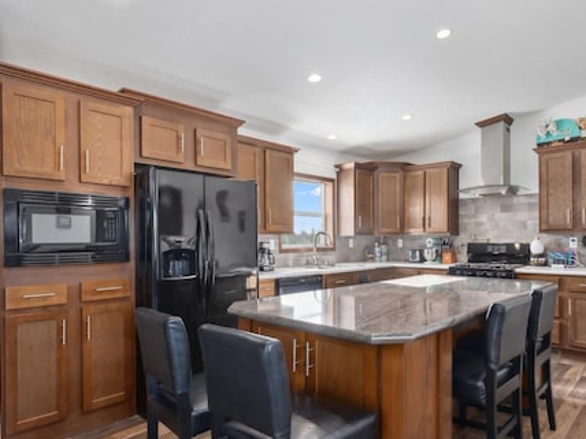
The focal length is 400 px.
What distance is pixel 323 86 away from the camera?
3783 millimetres

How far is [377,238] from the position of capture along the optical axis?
6.30 meters

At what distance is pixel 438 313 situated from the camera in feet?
5.38

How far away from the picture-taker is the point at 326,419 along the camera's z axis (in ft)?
4.48

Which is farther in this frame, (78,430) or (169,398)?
(78,430)

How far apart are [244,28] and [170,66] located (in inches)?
29.0

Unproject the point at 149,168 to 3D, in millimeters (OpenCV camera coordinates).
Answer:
(-948, -331, 2867)

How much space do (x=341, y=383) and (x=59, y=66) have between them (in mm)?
2911

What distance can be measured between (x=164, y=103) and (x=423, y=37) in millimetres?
2031

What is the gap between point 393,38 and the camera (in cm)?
302

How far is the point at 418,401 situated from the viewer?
148 centimetres

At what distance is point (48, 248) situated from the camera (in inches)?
103

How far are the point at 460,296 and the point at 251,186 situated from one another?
1.93 m

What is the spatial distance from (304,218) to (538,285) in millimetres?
3335

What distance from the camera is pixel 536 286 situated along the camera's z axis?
240 centimetres

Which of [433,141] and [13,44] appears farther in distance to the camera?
[433,141]

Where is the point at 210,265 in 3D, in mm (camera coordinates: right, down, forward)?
(-602, 358, 3069)

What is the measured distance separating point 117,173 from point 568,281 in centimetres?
424

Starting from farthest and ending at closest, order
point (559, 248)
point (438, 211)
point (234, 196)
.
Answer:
point (438, 211), point (559, 248), point (234, 196)

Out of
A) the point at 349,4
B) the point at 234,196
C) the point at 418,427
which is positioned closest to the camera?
the point at 418,427

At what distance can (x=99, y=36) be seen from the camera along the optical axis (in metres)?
2.80

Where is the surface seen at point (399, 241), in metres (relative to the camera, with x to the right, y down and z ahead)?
(1.71, 0.36, 6.22)

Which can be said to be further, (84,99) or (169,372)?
(84,99)
